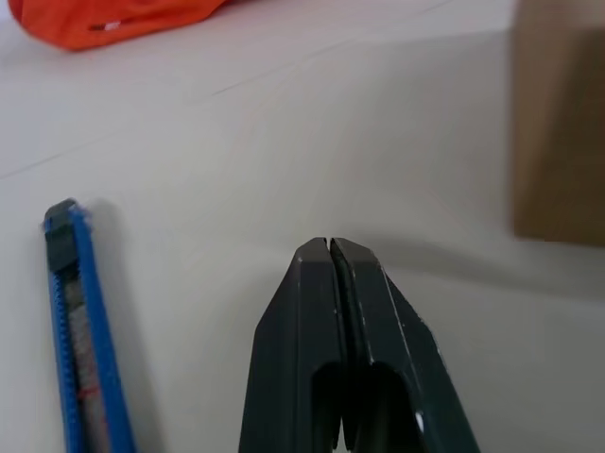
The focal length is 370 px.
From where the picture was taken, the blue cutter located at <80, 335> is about 11.1 centimeters away.
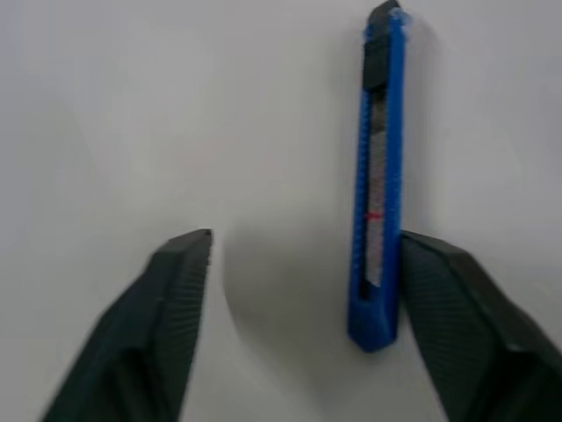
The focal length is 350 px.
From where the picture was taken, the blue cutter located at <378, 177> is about 9.5 centimeters away.
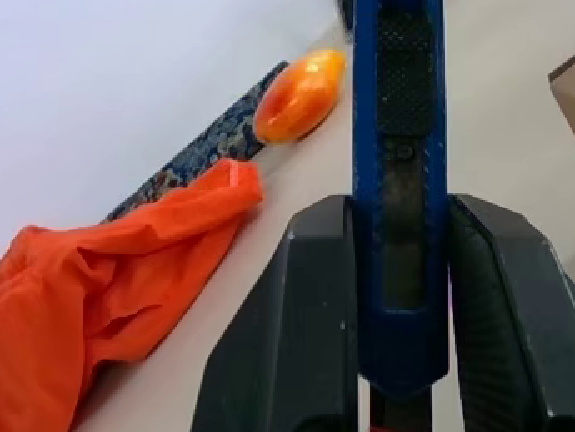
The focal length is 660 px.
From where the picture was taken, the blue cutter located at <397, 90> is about 9.6 centimeters away.
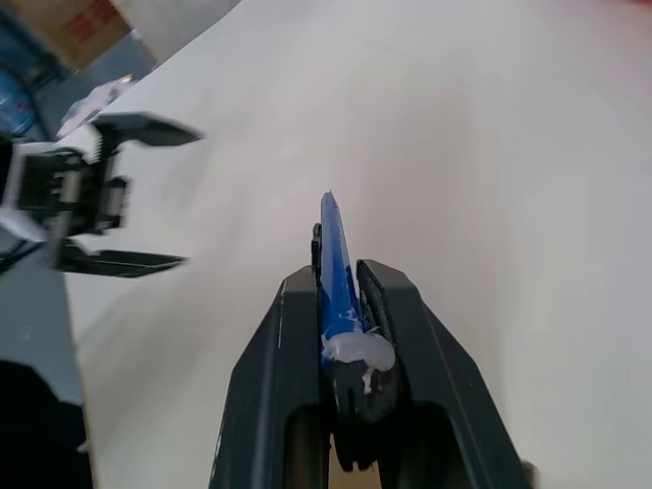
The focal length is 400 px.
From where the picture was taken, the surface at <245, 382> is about 6.0 centimeters away.
